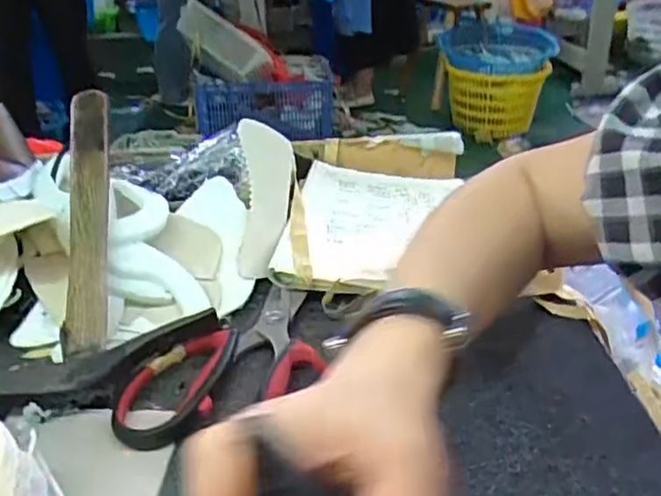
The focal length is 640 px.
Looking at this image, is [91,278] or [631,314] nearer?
[91,278]

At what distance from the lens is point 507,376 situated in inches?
14.72

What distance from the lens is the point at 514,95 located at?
236.0 cm

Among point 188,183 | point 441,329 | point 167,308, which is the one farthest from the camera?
point 188,183

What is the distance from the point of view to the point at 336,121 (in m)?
2.864

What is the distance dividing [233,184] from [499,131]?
226.0 centimetres

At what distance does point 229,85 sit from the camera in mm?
2165

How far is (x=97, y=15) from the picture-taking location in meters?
2.026

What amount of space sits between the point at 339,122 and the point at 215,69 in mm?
837

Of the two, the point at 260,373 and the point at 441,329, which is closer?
the point at 441,329

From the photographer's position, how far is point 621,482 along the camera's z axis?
0.306 meters

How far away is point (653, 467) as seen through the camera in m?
0.312

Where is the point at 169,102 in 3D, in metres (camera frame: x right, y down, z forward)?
(-0.622, -0.565, 2.476)

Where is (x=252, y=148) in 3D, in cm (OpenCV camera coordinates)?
(-6.2, -7.8, 50.5)

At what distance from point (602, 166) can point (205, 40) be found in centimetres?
198.3

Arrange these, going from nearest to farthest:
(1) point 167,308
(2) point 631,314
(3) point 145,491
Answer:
(3) point 145,491
(1) point 167,308
(2) point 631,314

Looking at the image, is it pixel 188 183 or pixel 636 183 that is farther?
pixel 188 183

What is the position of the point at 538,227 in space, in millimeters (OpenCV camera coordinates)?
(113, -11, 349)

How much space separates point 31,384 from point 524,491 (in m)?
0.255

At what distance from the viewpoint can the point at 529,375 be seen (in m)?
0.375

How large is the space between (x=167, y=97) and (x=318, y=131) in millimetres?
662

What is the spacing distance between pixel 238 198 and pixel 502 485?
0.285 meters

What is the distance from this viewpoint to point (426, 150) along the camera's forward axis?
0.615 meters
